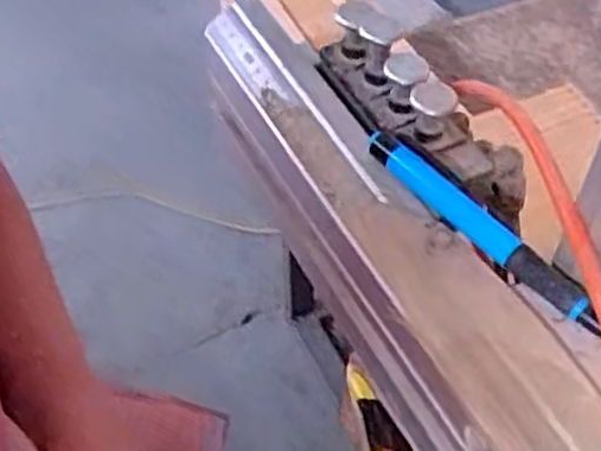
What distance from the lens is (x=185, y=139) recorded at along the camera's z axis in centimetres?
212.5

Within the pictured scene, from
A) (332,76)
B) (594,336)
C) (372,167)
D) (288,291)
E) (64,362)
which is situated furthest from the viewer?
(288,291)

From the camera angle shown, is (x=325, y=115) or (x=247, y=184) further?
(x=247, y=184)

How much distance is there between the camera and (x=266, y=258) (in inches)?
65.77

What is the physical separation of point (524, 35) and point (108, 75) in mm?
1312

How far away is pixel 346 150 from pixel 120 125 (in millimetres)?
1985

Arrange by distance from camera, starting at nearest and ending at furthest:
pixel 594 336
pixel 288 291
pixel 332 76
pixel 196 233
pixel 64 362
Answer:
1. pixel 594 336
2. pixel 332 76
3. pixel 64 362
4. pixel 288 291
5. pixel 196 233

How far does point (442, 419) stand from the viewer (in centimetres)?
31.1

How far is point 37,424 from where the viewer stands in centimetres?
41.9

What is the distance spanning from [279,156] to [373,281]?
0.08 m

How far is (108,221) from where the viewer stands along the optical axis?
1765mm

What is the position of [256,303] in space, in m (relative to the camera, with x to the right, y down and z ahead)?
(-0.087, 0.154, 1.635)

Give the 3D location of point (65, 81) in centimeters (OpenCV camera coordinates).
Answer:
(-64.3, -39.5, 228.2)

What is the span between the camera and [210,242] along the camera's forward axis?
173.0cm

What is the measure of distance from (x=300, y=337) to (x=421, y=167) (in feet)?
3.99

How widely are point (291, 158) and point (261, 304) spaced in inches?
50.21

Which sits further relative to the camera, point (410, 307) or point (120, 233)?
point (120, 233)

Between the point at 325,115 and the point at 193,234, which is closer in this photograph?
the point at 325,115

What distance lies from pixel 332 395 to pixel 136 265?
539mm

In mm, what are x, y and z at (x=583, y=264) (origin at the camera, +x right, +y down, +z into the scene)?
(96, 13, 277)

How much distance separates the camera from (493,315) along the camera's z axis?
0.29m

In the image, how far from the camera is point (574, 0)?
1.23 meters

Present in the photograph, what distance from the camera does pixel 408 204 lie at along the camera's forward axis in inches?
12.79
